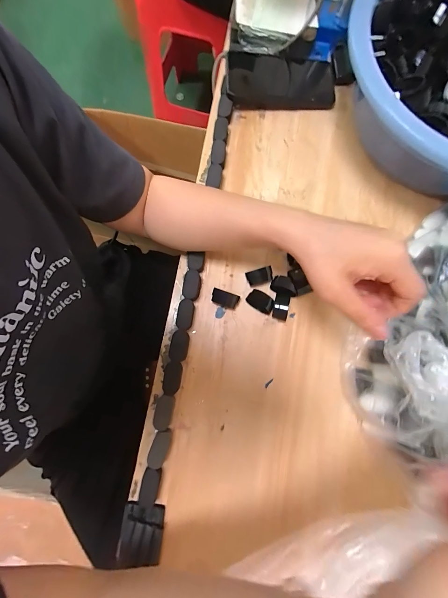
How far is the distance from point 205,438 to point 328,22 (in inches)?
24.48

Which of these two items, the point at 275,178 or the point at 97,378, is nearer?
the point at 275,178

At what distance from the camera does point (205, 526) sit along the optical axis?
10.99 inches

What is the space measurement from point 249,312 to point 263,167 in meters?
0.216

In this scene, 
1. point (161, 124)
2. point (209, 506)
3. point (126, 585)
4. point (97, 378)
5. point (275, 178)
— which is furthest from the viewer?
point (161, 124)

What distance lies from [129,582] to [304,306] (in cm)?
30.7

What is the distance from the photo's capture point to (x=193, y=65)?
1202 millimetres

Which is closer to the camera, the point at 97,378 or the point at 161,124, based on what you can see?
the point at 97,378

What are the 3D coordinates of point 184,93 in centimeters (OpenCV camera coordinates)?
(-19.1, -98.4, 127.1)

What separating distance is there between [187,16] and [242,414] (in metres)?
0.996

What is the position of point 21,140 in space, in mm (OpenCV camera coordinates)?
(-135, -105, 177)

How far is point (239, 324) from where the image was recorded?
33.3cm

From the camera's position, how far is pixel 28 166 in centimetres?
19.1

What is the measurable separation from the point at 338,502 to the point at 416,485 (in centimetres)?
7.7

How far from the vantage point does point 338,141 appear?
1.269 ft

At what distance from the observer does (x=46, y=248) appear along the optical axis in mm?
230

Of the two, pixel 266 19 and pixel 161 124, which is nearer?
pixel 266 19

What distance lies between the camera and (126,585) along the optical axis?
207 mm

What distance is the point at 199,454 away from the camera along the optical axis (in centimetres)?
29.8

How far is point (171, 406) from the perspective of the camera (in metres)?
0.296

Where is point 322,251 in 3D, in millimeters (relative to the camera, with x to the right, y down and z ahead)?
(80, -38, 214)

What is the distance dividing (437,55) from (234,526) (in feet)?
2.079

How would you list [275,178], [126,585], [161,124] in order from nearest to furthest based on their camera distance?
[126,585] < [275,178] < [161,124]
